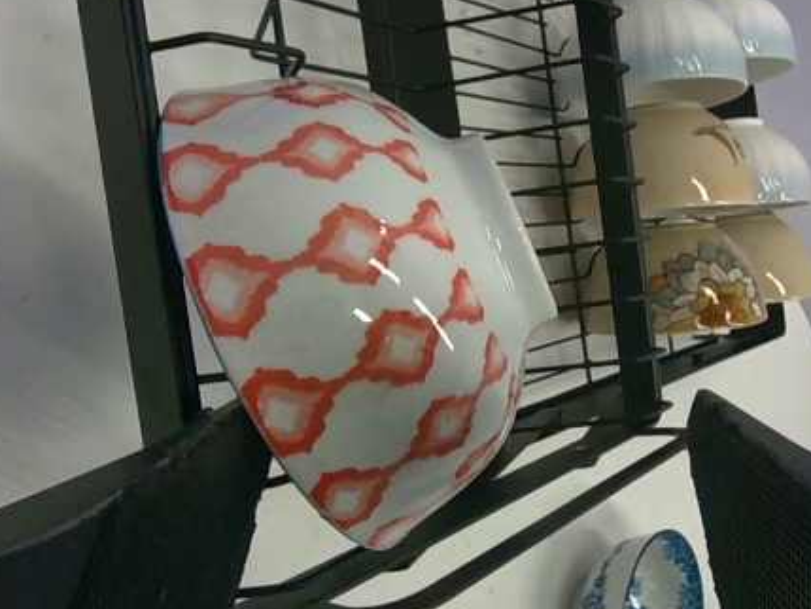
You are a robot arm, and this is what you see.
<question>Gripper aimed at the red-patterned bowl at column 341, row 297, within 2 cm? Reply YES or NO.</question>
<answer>NO.</answer>
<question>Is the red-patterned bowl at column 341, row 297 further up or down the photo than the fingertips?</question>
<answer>Up.</answer>
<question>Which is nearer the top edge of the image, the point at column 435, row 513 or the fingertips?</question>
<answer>The fingertips.</answer>
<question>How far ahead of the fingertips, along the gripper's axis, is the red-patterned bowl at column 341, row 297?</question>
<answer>13 mm.</answer>
